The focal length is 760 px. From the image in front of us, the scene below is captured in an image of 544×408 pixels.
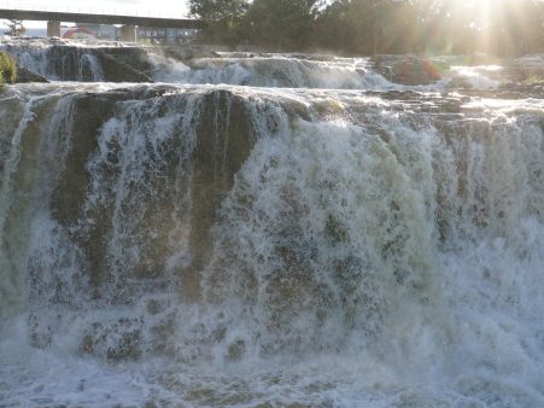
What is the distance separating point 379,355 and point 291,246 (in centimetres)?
219

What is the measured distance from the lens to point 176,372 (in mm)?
10765

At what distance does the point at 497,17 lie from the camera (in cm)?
4101

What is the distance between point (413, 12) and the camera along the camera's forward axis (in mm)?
40335

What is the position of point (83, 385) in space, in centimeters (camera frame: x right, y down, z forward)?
(-249, 244, 1039)

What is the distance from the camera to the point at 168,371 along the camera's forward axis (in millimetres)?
10821

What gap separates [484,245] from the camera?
40.3ft

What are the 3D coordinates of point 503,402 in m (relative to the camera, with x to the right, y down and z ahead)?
(2.99, 2.56, 9.42)

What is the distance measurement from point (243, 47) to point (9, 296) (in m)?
29.6

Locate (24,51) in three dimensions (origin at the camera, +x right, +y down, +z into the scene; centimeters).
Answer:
(-640, -394, 2150)

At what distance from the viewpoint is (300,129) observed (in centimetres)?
1225

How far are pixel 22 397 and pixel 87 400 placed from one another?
829 mm

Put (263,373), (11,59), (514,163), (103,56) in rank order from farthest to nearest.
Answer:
(103,56) > (11,59) > (514,163) > (263,373)

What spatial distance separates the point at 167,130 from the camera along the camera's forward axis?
1235 centimetres

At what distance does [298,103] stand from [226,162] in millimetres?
1610

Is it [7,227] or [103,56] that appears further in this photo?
[103,56]

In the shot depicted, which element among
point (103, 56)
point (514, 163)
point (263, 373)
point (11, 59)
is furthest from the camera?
point (103, 56)

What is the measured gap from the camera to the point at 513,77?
2612 cm

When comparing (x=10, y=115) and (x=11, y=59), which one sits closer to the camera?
(x=10, y=115)

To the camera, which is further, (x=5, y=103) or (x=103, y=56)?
(x=103, y=56)

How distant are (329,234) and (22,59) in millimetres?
12494

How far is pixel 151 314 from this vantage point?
11630mm

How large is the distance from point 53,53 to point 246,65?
512 centimetres
